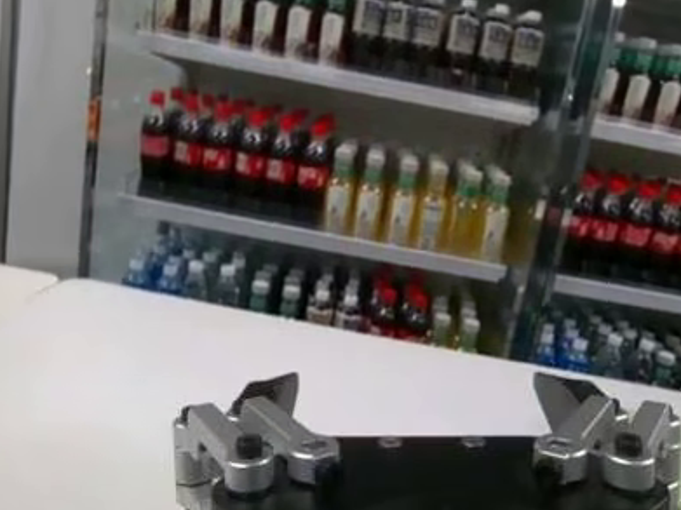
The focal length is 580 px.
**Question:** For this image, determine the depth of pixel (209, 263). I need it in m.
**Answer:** 1.403

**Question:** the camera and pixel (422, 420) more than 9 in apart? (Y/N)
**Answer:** Y

